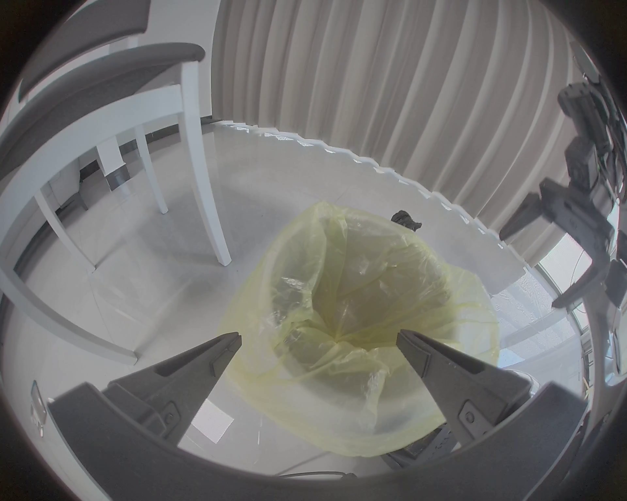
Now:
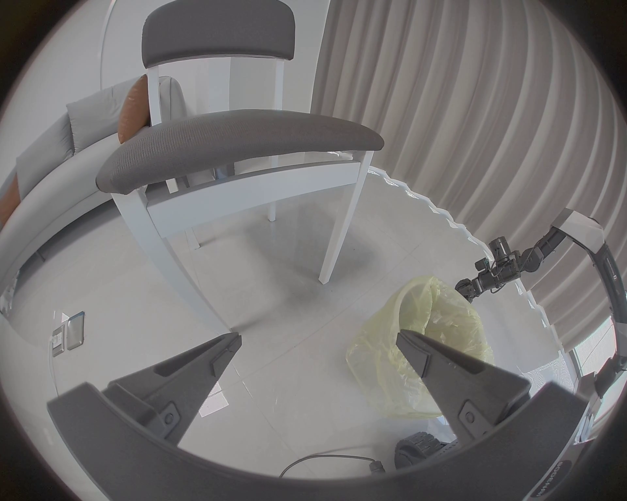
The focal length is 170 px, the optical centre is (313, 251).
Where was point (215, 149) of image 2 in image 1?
moved
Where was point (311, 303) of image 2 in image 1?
[212, 294]
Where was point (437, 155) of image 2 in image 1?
[348, 103]
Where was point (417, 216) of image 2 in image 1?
[337, 168]
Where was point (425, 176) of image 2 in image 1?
[340, 129]
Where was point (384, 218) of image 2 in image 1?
[297, 176]
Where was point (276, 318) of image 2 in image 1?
[176, 324]
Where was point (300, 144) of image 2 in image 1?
moved
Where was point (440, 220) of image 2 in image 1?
[365, 168]
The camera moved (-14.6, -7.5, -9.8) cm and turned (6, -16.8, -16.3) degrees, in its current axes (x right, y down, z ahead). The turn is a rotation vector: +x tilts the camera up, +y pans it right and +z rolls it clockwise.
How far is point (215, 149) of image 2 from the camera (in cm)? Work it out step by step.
Same point in image 1: it moved, so can't triangulate
Depth ≈ 13.2 cm
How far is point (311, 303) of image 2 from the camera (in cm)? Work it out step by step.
Same point in image 1: (212, 294)
Lens distortion: too large to triangulate
Depth ≈ 51.5 cm
